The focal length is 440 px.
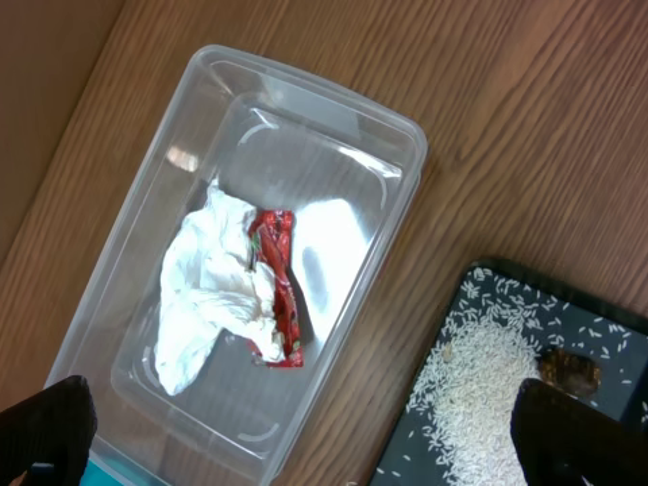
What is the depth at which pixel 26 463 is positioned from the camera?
0.233 ft

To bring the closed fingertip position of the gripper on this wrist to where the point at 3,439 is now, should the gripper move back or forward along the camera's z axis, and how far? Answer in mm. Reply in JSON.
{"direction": "back", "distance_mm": 30}

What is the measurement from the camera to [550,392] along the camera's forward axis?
0.086 m

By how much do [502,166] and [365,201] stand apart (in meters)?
0.119

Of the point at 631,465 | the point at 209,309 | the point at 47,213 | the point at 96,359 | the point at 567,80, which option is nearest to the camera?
the point at 631,465

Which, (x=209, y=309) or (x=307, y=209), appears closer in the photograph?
(x=209, y=309)

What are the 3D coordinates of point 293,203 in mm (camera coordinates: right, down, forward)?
(-28, -37, 402)

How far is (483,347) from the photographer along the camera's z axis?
0.369m

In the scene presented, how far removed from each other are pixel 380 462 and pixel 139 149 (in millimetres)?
373

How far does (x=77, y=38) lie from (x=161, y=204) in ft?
0.652

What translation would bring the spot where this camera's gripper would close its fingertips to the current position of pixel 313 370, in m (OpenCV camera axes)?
(-0.004, 0.080, 0.299)

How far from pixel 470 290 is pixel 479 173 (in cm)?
10.0

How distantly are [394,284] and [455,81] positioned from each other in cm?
18.4

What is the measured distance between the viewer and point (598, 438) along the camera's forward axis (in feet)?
0.233

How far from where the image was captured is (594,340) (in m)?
0.355

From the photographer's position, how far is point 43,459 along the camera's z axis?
7.7cm

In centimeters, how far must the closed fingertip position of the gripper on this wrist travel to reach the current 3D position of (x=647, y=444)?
6.0

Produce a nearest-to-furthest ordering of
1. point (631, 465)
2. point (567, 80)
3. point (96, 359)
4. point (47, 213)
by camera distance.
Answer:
point (631, 465) < point (567, 80) < point (96, 359) < point (47, 213)

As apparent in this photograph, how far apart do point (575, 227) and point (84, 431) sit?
1.244 ft

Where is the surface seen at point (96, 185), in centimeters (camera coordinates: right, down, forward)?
(-23.6, -6.0, 44.1)

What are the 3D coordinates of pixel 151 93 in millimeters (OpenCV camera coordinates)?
(-175, -151, 434)

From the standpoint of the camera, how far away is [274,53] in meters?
0.412

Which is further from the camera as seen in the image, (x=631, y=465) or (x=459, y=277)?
(x=459, y=277)

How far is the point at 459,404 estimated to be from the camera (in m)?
0.371

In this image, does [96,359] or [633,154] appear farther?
[96,359]

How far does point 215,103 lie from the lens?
37.7 centimetres

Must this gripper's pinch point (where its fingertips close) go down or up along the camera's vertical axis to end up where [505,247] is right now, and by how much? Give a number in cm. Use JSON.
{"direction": "up", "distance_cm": 3.1}
